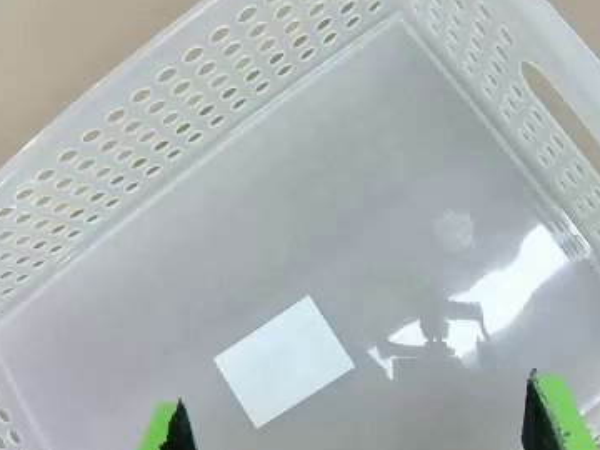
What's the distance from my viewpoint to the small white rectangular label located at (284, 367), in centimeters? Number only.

24.5

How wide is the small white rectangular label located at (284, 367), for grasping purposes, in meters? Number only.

0.035

